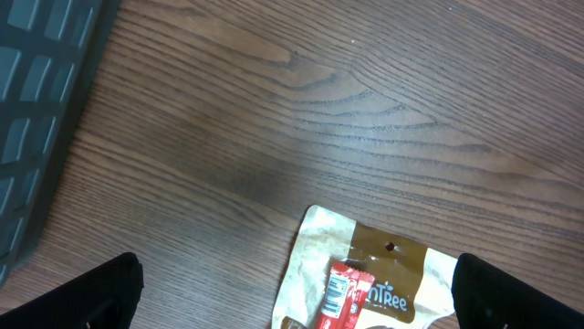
> how to center the jaws on the brown snack pouch at (408,298)? left or right, up or down, how much
Right: 3.8 inches; down: 5.4 inches
> Along the gripper's forward direction, how far do the fingertips have left to the brown snack pouch at (408,298)?
4.0 inches
